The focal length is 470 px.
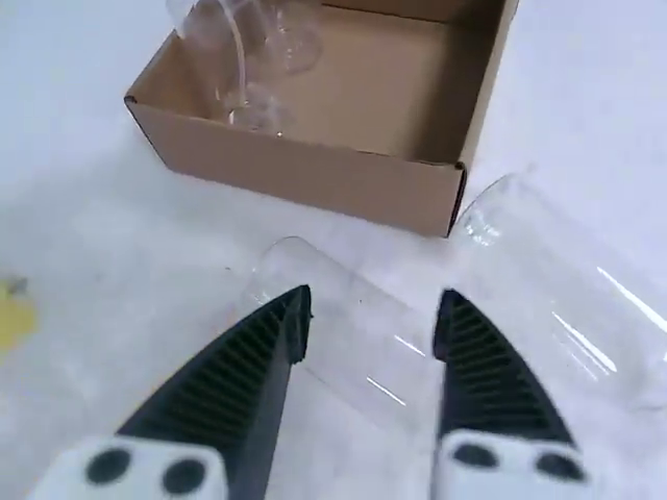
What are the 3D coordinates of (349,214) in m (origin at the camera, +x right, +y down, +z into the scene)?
(0.004, -0.018, 0.236)

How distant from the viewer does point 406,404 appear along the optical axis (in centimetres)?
19.1

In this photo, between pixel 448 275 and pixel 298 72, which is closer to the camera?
pixel 448 275

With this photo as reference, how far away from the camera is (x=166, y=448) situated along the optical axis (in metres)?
0.08

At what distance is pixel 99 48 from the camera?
1.066ft

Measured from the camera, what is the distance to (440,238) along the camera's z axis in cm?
23.1

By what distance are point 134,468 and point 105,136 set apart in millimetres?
253

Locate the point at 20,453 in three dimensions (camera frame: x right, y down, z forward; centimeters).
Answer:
(-13.0, 8.3, 18.9)

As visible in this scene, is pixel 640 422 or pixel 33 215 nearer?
pixel 640 422

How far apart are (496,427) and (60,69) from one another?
350mm

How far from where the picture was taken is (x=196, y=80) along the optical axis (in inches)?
9.36

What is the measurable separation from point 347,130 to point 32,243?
17.6 cm

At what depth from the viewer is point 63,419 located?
0.20m

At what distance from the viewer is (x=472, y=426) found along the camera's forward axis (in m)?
0.09

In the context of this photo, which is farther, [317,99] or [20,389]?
[317,99]

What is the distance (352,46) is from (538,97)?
0.12m

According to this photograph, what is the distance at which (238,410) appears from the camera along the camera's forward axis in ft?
0.30
